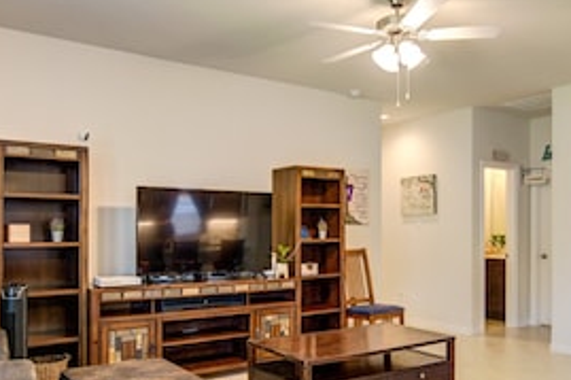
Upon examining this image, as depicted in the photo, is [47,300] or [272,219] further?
[272,219]

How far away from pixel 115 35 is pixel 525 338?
5.07 meters

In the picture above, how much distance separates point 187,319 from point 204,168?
1374 mm

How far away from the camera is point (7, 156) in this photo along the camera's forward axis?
4.04 meters

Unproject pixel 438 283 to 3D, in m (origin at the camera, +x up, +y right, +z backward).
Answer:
(-1.15, 1.86, -6.76)

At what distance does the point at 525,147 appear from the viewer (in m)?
7.18

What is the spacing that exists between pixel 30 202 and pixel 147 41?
149cm

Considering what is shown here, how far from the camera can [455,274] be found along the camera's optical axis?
655cm

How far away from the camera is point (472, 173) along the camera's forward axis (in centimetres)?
648

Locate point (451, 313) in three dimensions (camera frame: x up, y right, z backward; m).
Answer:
(-1.47, 1.97, -6.58)

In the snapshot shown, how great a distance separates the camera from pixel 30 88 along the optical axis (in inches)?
177

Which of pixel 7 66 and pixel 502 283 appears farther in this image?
pixel 502 283

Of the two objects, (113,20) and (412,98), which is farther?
(412,98)

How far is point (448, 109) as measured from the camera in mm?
6734

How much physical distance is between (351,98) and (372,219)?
4.34 feet

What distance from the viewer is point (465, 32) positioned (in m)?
3.25

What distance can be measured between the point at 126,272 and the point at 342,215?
1.99 metres

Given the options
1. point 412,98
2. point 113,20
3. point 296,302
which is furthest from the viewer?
point 412,98

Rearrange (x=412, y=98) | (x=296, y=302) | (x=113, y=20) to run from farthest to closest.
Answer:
(x=412, y=98) > (x=296, y=302) > (x=113, y=20)

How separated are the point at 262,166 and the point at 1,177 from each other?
233 centimetres

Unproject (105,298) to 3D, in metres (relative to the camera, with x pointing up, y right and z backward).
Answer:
(-0.80, -1.28, -4.16)

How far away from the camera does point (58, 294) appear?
405cm

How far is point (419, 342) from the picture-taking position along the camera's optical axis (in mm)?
3611
